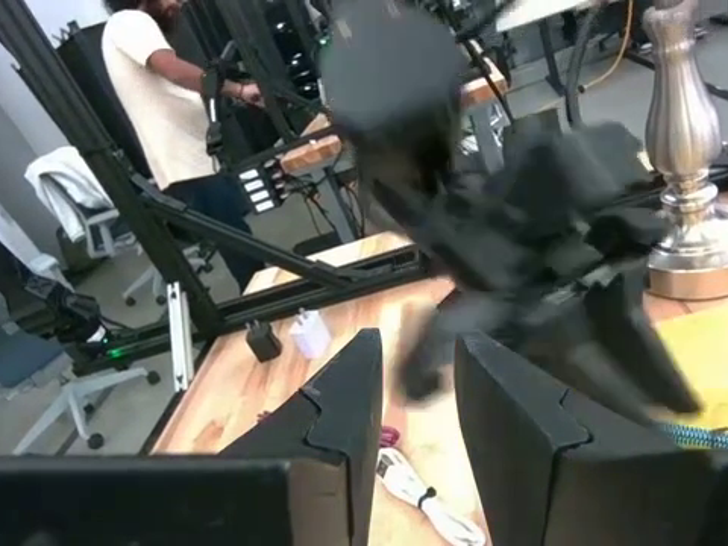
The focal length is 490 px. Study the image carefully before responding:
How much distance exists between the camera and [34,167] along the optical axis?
3.51 meters

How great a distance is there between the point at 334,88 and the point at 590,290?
0.15 metres

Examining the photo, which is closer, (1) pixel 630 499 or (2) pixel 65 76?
(1) pixel 630 499

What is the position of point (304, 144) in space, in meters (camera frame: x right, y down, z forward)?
(-0.225, -0.486, 1.874)

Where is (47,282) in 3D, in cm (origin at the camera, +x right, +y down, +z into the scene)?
(-50.0, 1.5, 78.7)

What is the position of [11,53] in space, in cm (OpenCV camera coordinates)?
(-40.8, -25.4, 57.5)

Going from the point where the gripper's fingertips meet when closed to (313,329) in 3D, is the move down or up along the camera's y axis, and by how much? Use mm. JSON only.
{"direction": "down", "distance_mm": 52}

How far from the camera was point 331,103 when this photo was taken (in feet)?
0.68

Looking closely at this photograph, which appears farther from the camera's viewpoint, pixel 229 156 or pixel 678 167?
pixel 229 156

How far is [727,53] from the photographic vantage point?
3673 millimetres

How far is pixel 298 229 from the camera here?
2.12 m

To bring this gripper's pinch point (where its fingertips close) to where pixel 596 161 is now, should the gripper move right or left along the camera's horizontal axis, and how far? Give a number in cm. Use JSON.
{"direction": "right", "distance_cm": 8.4}

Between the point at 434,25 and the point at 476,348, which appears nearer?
the point at 476,348

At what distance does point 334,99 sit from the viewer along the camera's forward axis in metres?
0.21

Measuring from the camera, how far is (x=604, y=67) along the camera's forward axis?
4494 millimetres

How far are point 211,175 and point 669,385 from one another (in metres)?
2.03

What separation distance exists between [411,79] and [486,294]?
0.311ft

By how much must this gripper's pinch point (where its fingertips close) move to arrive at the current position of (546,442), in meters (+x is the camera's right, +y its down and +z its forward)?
(0.010, 0.003, -0.046)

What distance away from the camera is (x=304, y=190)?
6.456ft

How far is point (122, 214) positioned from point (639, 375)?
2.109 feet

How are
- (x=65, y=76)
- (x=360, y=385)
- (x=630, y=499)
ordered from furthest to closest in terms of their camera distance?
(x=65, y=76) → (x=360, y=385) → (x=630, y=499)

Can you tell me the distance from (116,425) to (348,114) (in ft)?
9.75

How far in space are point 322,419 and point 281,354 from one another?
61.1cm

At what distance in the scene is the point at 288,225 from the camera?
211.2cm

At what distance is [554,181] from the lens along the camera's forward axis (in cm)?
21.2

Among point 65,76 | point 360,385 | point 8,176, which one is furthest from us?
point 8,176

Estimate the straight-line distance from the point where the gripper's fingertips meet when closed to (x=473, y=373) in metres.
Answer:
0.02
